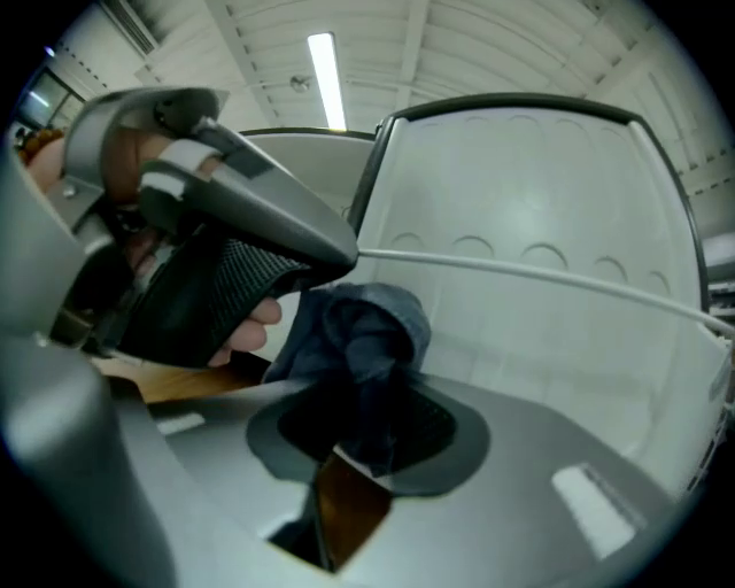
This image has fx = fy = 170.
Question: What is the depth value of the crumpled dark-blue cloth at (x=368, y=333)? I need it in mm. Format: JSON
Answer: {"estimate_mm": 98}

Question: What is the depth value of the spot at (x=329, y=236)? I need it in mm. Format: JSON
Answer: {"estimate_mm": 78}

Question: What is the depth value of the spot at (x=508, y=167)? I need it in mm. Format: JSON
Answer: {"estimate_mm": 124}

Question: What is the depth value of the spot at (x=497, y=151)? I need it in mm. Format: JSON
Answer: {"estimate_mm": 131}

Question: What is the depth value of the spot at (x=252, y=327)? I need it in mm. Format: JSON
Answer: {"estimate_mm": 80}

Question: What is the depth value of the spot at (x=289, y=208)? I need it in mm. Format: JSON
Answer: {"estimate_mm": 65}

